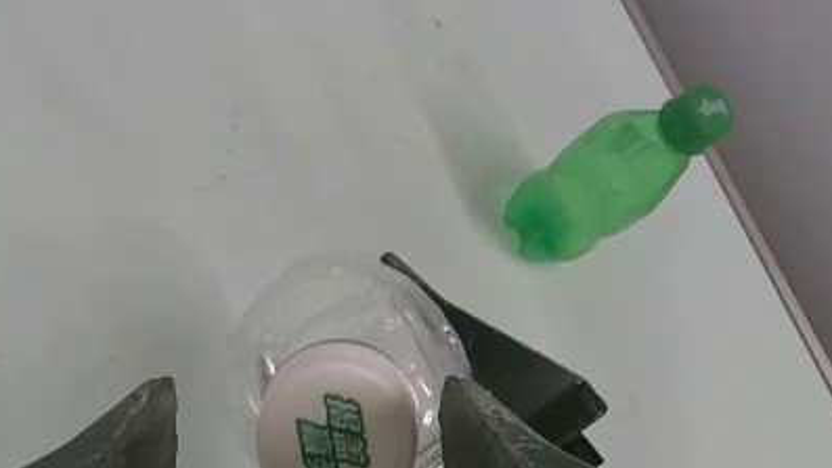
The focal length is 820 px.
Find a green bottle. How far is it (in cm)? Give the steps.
Pixel: (610, 179)
Edge pixels: (589, 131), (650, 211)
Span in pixels = √((650 - 589)² + (211 - 131)²) = 101 px
Real span ≈ 5.7 cm
Distance = focal length · real span / span in pixels = 820 · 5.7 / 101 = 46.3 cm
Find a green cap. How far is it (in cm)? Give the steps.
Pixel: (698, 116)
Edge pixels: (680, 96), (711, 143)
Span in pixels = √((711 - 680)² + (143 - 96)²) = 56 px
Real span ≈ 2.8 cm
Distance = focal length · real span / span in pixels = 820 · 2.8 / 56 = 41.0 cm
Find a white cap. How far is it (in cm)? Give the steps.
Pixel: (336, 435)
Edge pixels: (256, 432), (416, 432)
Span in pixels = 416 - 256 = 160 px
Real span ≈ 3.0 cm
Distance = focal length · real span / span in pixels = 820 · 3.0 / 160 = 15.4 cm
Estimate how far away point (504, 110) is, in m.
0.572
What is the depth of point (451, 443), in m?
0.144
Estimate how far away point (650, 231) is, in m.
0.580
